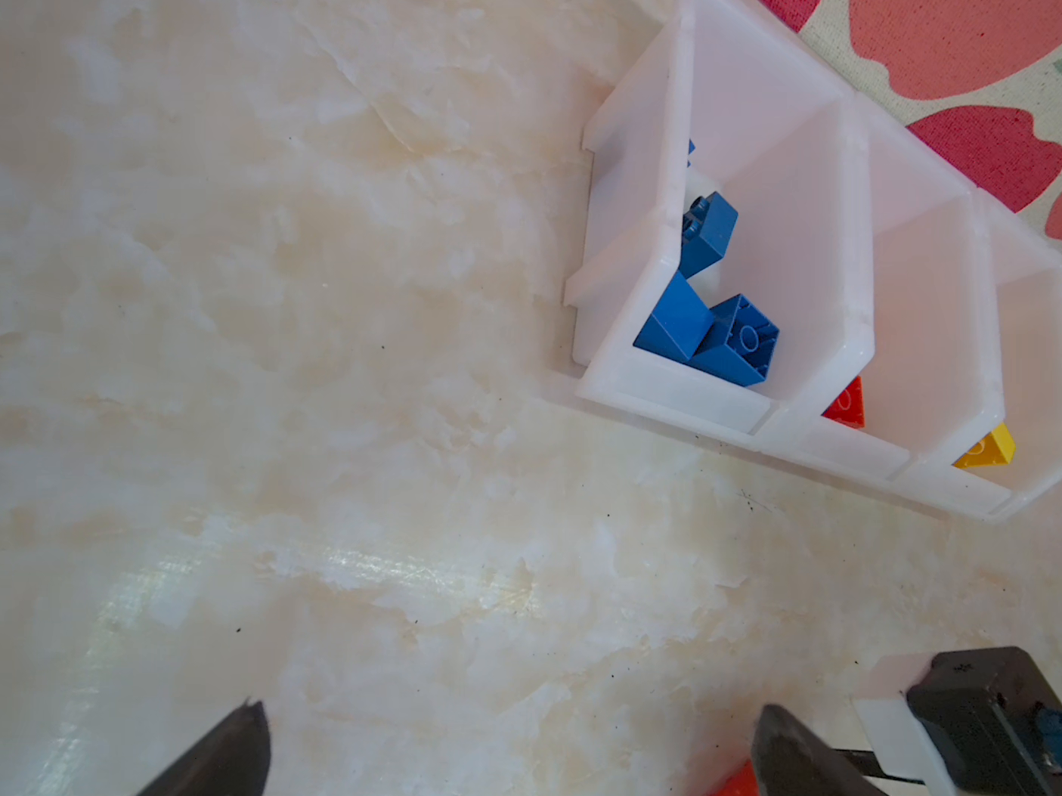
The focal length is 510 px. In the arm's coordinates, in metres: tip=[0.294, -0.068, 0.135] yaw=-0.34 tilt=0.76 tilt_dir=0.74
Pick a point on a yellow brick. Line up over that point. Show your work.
Yellow brick: at (1001, 450)
Going straight down, the gripper lands at: (375, 629)
Offset right in the picture ~ 0.409 m
Offset up in the picture ~ 0.087 m
Picture right, in the arm's axes = (cos(yaw), sin(yaw)) = (cos(-0.34), sin(-0.34)) = (0.943, -0.333)
Picture up, in the arm's axes = (-sin(yaw), cos(yaw)) = (0.333, 0.943)
Move = offset right * picture right + offset up * picture up = 0.409 * (0.943, -0.333) + 0.087 * (0.333, 0.943) = (0.415, -0.054) m
New position = tip + move = (0.294, -0.068) + (0.415, -0.054) = (0.709, -0.122) m
Distance to move = sqrt(0.415**2 + (-0.054)**2) = 0.418 m
Lined up before the move (within 0.02 m)? 0.418 >= 0.02, so no
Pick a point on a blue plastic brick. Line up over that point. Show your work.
Blue plastic brick: at (734, 352)
Going straight down, the gripper lands at: (375, 629)
Offset right in the picture ~ 0.163 m
Offset up in the picture ~ 0.119 m
Picture right, in the arm's axes = (cos(yaw), sin(yaw)) = (cos(-0.34), sin(-0.34)) = (0.943, -0.333)
Picture up, in the arm's axes = (-sin(yaw), cos(yaw)) = (0.333, 0.943)
Move = offset right * picture right + offset up * picture up = 0.163 * (0.943, -0.333) + 0.119 * (0.333, 0.943) = (0.193, 0.058) m
New position = tip + move = (0.294, -0.068) + (0.193, 0.058) = (0.487, -0.010) m
Distance to move = sqrt(0.193**2 + 0.058**2) = 0.202 m
Lined up before the move (within 0.02 m)? 0.202 >= 0.02, so no
